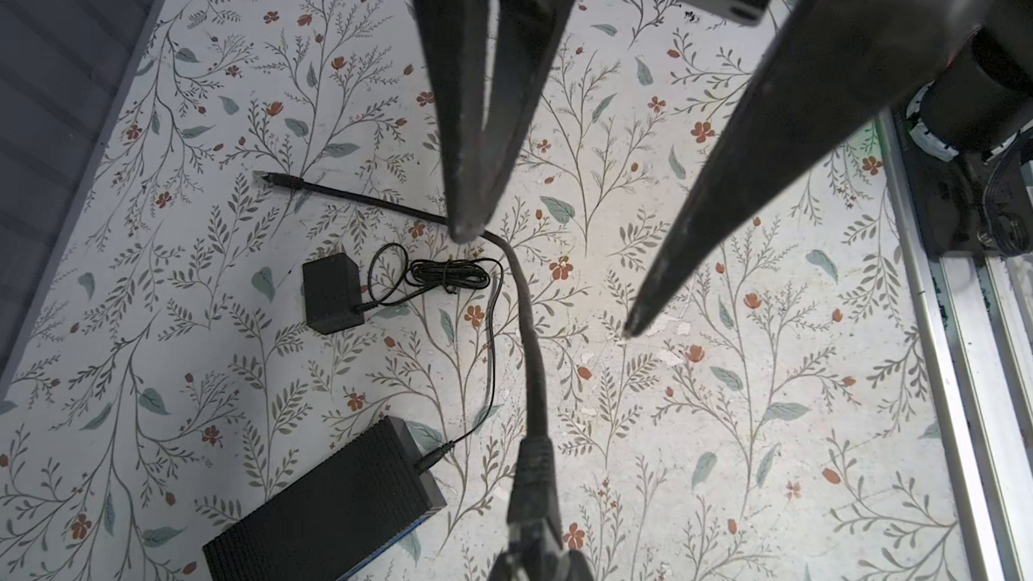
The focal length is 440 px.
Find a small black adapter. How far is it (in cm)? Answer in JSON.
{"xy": [332, 275], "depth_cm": 33.3}
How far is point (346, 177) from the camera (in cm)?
39.1
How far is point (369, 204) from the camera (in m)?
0.379
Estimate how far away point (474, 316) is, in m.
0.339
